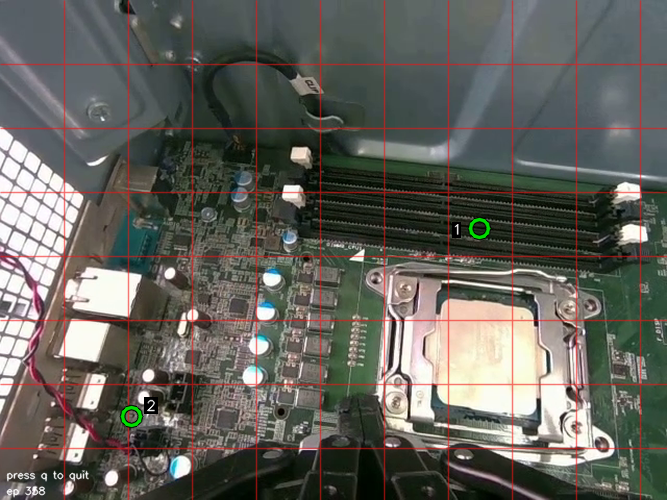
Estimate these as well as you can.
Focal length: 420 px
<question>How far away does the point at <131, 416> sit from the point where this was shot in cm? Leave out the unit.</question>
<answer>16.4</answer>
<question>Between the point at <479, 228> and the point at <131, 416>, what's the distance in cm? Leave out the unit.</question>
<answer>16.9</answer>
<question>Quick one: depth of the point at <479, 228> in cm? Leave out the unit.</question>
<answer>19.1</answer>
